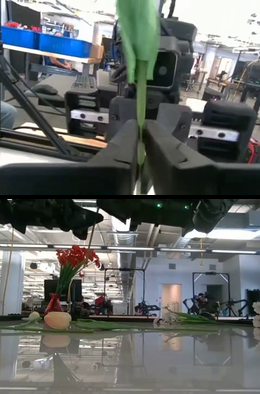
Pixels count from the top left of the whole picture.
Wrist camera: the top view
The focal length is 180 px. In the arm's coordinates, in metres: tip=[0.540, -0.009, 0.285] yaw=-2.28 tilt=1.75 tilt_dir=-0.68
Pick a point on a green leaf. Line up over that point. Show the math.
Green leaf: pixel (137, 37)
Spot straight below the gripper: (141, 127)
Offset right in the image ≈ -0.013 m
Offset up in the image ≈ -0.007 m, after correcting for the viewing angle (in raw pixels, the point is above the landing spot)
Image right, in the arm's axes = (cos(yaw), sin(yaw)) = (cos(-2.28), sin(-2.28)) = (-0.651, -0.759)
Image up, in the arm's axes = (-sin(yaw), cos(yaw)) = (0.759, -0.651)
Move = offset right × image right + offset up × image up = -0.013 × (-0.651, -0.759) + (-0.007) × (0.759, -0.651) = (0.003, 0.014) m
New position = tip + move = (0.540, -0.009) + (0.003, 0.014) = (0.543, 0.005) m
Distance to move = √(0.003² + 0.014²) = 0.014 m
Lined up to begin with (within 0.02 m)? 0.014 < 0.02, so yes
